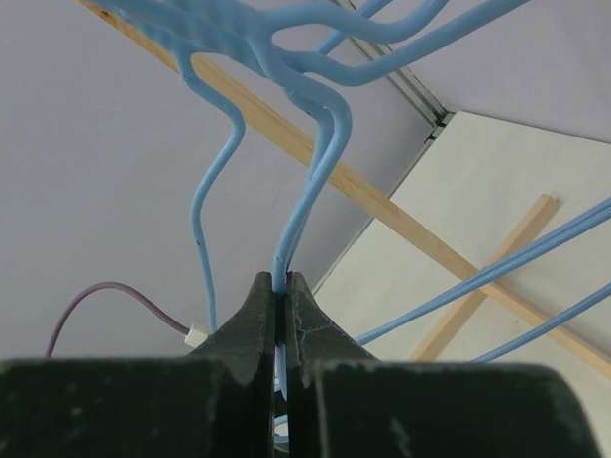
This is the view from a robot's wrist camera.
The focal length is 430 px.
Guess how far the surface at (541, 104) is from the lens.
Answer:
I'd say 56.8 centimeters.
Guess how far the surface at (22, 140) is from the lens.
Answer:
I'd say 59.4 centimeters.
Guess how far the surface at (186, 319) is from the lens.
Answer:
I'd say 81.8 centimeters.
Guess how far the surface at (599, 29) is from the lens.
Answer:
I'd say 39.2 centimeters.
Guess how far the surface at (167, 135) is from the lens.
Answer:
I'd say 66.9 centimeters.
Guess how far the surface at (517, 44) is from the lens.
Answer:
I'd say 49.0 centimeters.
